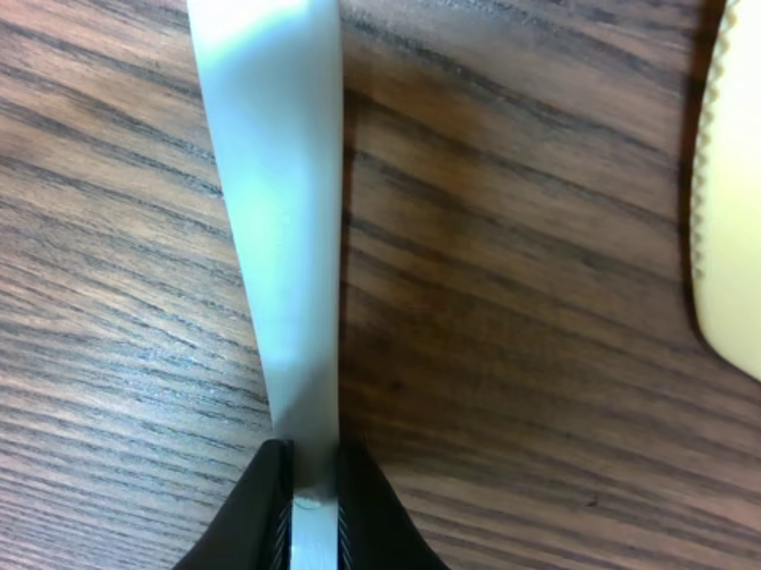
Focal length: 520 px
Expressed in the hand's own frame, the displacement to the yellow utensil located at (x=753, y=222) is 0.067 m to the right, 0.048 m up and 0.001 m forward.
